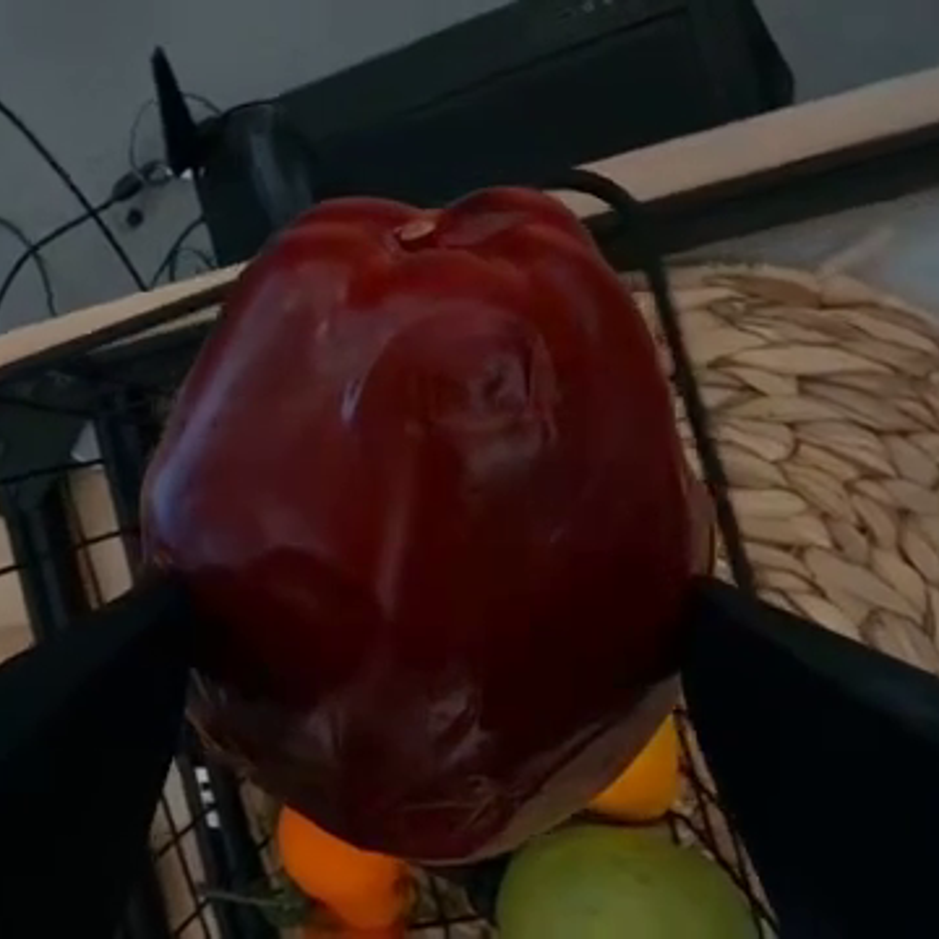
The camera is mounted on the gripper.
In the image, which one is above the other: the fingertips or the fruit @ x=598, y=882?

the fingertips

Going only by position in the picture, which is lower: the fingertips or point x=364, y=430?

the fingertips

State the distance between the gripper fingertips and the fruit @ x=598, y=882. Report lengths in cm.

18.3

